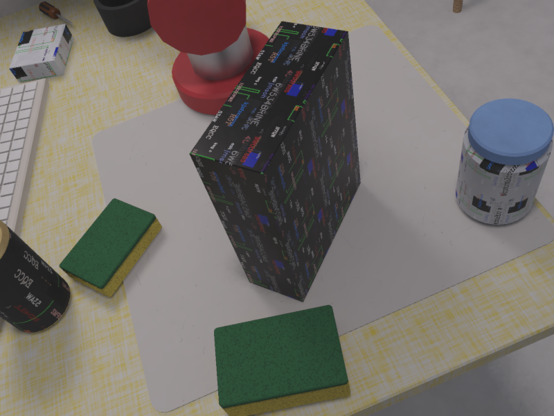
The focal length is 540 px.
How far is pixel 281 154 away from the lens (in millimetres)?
377

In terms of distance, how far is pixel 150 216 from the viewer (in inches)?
22.87

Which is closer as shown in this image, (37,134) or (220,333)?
(220,333)

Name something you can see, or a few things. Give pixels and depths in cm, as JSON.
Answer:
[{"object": "sponge", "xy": [111, 247], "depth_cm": 56.7}, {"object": "box", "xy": [42, 53], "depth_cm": 79.3}]

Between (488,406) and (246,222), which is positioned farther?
(488,406)

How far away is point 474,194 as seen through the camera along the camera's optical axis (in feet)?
1.656

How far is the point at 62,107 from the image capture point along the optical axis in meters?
0.758

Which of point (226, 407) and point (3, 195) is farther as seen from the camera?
point (3, 195)

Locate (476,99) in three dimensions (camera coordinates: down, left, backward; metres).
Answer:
(-0.303, -0.557, -1.504)

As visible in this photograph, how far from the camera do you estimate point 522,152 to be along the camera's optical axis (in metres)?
0.445

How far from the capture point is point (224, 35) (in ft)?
1.977

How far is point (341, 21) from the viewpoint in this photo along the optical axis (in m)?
0.759

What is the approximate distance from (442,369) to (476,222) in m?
0.155

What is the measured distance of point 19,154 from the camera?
0.692m

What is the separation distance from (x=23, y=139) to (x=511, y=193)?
23.39 inches

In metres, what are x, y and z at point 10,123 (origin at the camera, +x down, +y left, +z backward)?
(-0.115, 0.362, -0.731)

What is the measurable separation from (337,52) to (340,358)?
24.6cm

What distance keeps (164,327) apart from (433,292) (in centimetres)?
26.1
